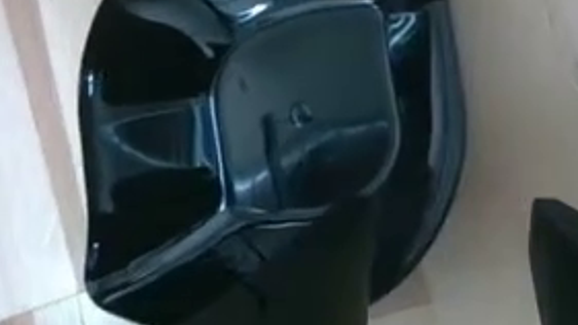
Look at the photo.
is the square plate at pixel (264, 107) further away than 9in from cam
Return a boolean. False
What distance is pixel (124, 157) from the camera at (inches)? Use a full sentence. The picture puts pixel (124, 157) at a depth of 5.5in.
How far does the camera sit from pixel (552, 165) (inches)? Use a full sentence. In camera coordinates, pixel (552, 165) has a depth of 4.8in.
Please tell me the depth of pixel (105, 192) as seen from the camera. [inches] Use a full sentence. The range from the camera to pixel (105, 192) is 5.6in.
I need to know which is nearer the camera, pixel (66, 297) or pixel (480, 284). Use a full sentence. Of pixel (66, 297) and pixel (480, 284), the one in front from the camera's view is pixel (480, 284).
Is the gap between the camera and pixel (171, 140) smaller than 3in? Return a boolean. False
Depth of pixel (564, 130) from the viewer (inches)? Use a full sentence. By my estimate, pixel (564, 130) is 4.8in from the camera.
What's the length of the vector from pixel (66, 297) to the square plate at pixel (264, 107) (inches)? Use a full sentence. Measured in 3D, the distance from pixel (66, 297) to the square plate at pixel (264, 107) is 4.0in.
